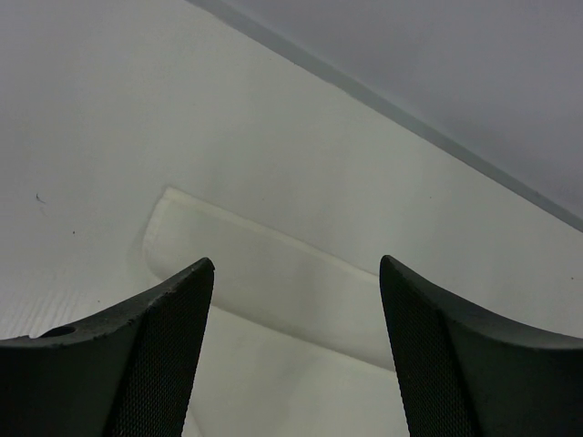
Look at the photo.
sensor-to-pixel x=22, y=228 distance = 10.0 inches
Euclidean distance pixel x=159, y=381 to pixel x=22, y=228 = 9.0 inches
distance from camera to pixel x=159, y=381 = 3.7 inches
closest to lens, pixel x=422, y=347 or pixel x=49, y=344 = Pixel x=49, y=344
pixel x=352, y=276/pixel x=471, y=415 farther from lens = Pixel x=352, y=276
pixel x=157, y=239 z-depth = 11.3 inches
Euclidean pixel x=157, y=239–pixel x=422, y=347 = 9.5 inches
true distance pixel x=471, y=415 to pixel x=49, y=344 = 3.2 inches
